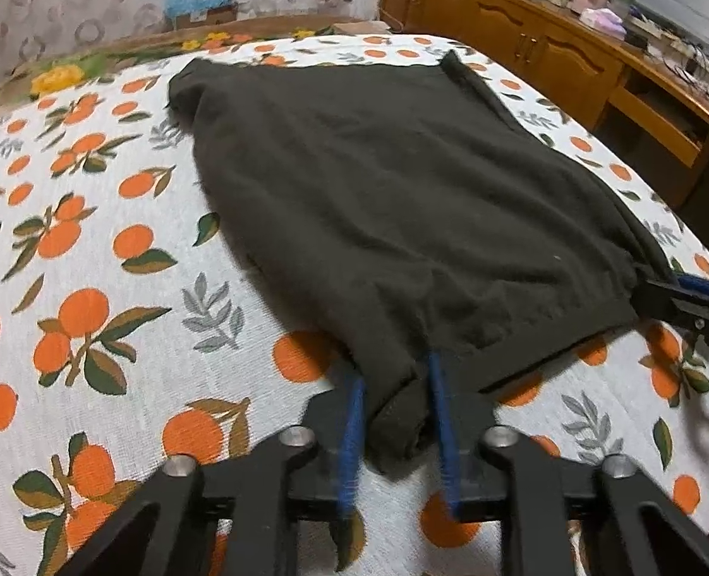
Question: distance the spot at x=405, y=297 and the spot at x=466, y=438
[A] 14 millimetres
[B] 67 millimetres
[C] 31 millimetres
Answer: B

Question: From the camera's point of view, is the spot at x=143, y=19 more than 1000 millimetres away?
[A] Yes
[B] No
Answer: A

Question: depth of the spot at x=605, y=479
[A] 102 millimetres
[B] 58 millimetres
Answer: B

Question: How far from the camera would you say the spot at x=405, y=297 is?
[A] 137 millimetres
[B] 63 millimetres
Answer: A

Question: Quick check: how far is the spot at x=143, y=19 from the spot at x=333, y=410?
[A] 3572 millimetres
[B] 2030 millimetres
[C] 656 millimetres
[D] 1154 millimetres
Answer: B

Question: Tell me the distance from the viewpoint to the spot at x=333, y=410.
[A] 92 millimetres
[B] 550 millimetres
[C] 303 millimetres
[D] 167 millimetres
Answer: A

